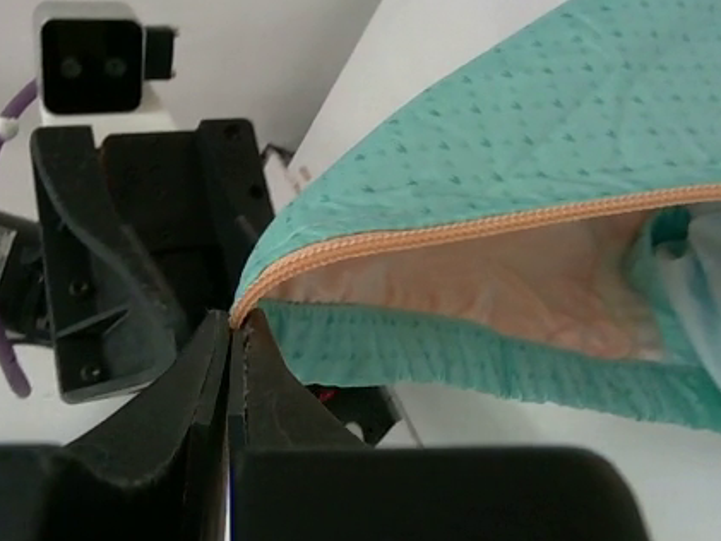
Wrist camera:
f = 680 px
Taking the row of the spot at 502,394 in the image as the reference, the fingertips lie above it.
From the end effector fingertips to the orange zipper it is 3.5 cm.
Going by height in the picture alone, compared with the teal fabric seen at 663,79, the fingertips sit lower.
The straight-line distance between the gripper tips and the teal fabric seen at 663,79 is 11.8 cm.
